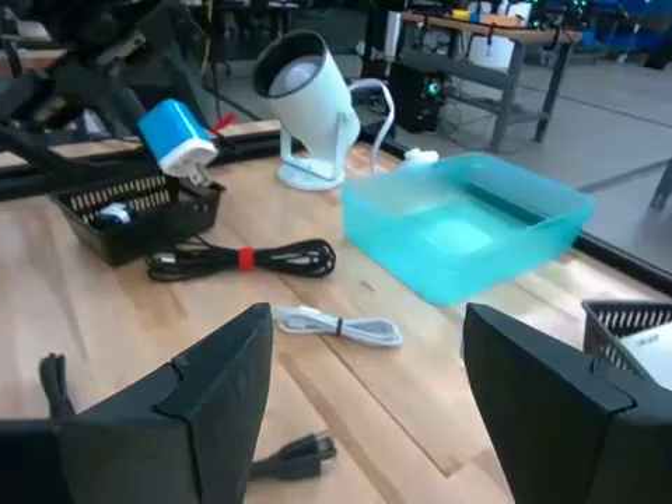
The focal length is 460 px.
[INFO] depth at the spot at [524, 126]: 392cm
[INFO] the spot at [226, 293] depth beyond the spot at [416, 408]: 10cm
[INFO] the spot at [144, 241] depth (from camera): 48cm
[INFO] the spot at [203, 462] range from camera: 6cm
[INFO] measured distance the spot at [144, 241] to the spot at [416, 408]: 32cm
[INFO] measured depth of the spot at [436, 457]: 31cm
